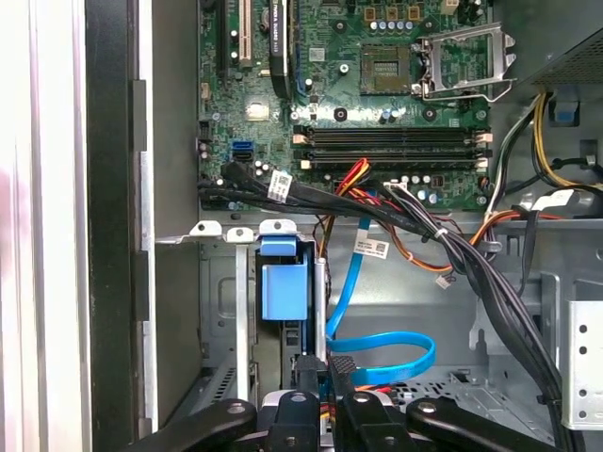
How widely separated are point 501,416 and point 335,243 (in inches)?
7.01

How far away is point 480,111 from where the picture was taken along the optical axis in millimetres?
311

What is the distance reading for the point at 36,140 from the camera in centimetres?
33.8

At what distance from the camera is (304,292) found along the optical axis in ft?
0.58

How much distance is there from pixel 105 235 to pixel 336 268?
0.694ft

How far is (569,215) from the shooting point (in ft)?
0.73

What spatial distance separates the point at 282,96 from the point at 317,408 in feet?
0.78

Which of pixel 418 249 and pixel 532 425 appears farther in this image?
pixel 418 249

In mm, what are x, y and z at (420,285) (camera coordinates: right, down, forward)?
(108, 49, 332)

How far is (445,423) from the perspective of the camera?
0.335 feet

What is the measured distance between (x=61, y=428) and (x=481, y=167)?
1.431 ft

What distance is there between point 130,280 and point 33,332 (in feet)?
0.85

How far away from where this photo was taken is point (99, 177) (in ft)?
0.53

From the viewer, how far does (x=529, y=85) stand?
0.28m

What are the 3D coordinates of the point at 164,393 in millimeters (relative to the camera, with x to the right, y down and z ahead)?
(-78, 94, 214)

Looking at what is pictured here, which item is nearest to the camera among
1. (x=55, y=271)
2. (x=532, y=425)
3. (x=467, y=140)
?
(x=532, y=425)

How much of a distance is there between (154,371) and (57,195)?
9.84 inches

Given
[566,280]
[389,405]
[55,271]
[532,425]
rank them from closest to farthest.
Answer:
1. [389,405]
2. [566,280]
3. [532,425]
4. [55,271]

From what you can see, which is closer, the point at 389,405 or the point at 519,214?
the point at 389,405

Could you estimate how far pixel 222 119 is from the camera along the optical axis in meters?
0.32

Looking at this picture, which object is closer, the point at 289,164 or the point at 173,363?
the point at 173,363

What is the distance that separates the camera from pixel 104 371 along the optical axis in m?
0.16

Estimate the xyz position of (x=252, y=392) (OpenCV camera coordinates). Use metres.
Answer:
(-0.023, 0.080, 0.183)
